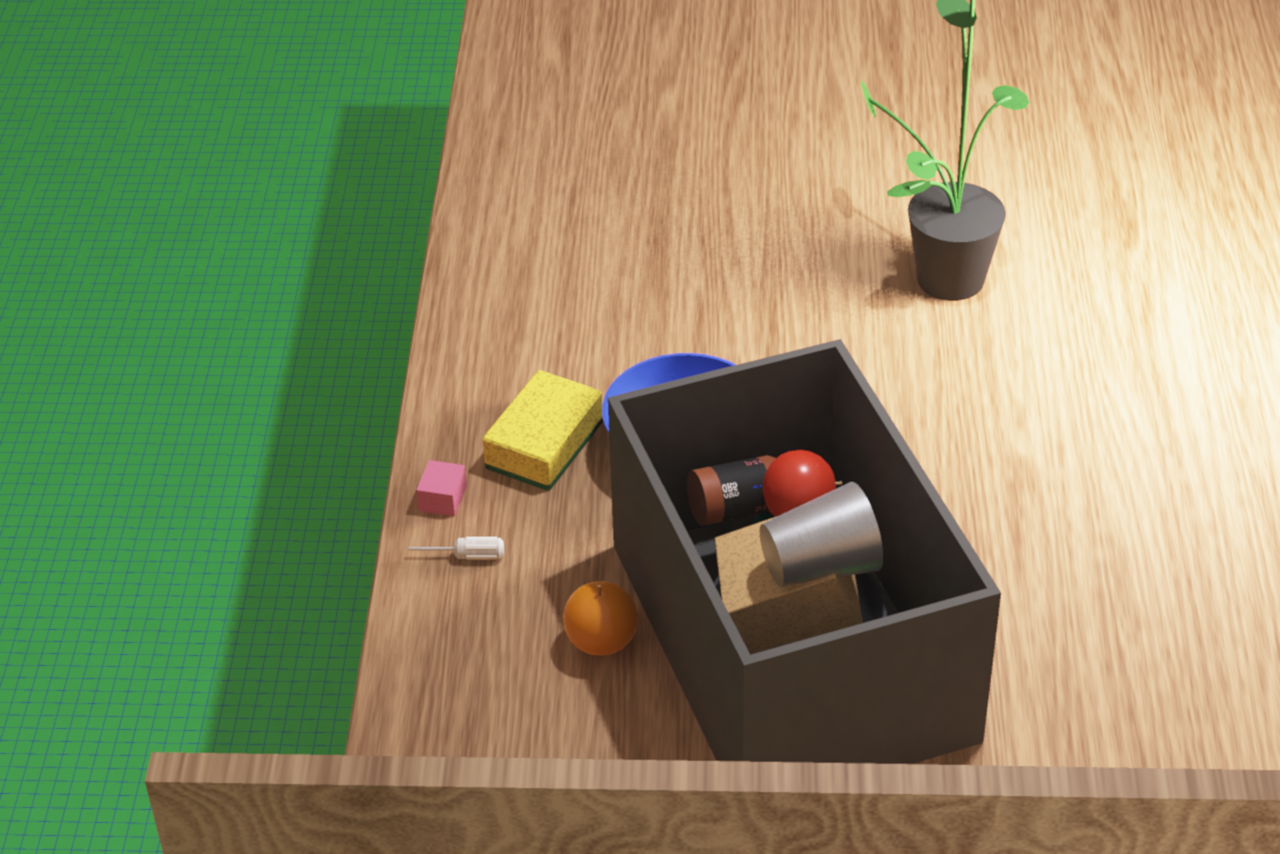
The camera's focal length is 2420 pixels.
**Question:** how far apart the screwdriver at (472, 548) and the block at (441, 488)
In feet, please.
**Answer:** Roughly 0.2 feet

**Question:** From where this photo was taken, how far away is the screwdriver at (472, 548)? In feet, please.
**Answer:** Roughly 6.6 feet

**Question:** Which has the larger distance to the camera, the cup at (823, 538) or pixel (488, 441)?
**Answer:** Pixel (488, 441)

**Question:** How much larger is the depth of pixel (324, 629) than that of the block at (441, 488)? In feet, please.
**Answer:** Roughly 2.5 feet

